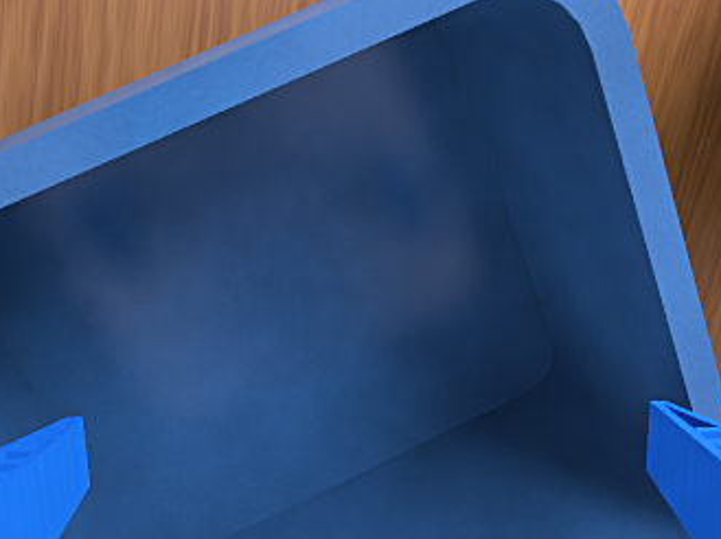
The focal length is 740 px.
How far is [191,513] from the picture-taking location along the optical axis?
0.719 ft

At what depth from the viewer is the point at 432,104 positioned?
194 mm

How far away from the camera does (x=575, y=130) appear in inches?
5.41

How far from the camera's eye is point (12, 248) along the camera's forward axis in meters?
0.186

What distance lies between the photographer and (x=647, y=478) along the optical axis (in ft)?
0.569

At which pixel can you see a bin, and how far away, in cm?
(270,294), 20.3 cm

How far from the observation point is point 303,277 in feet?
0.665

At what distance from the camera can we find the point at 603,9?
0.378 ft

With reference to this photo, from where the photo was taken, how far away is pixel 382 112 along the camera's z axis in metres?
0.193
